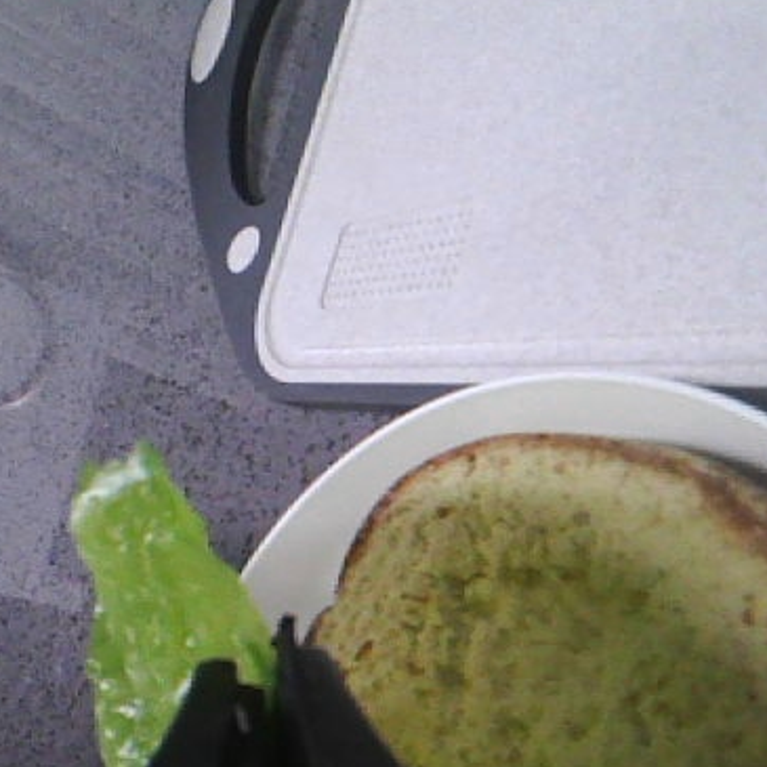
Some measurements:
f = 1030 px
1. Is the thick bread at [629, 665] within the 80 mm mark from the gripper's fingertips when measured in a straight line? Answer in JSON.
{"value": true}
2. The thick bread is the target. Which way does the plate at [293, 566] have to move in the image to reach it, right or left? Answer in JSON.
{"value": "right"}
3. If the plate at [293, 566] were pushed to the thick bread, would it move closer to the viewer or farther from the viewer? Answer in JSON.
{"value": "closer"}
